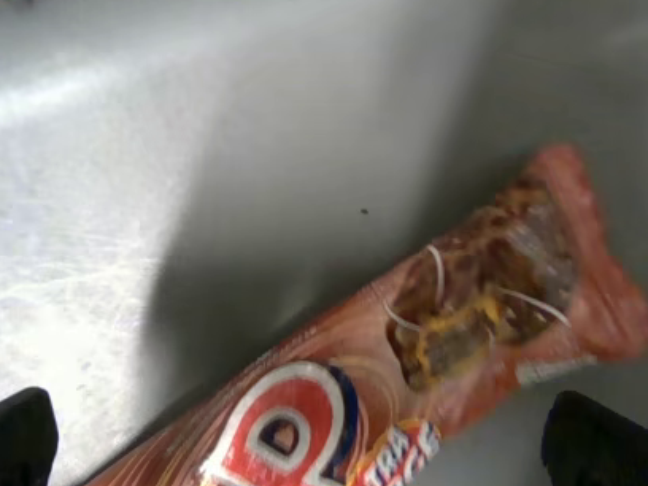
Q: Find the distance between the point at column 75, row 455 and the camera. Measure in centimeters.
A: Approximately 12.4 cm.
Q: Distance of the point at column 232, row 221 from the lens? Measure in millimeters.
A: Close to 126 mm.
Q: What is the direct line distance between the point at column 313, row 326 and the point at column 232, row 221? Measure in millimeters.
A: approx 33 mm
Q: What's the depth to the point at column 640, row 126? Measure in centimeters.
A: The camera is 13.9 cm from the point at column 640, row 126.
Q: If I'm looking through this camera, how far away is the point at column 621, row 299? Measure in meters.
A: The depth is 0.125 m.
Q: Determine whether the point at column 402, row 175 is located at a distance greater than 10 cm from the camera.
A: Yes.
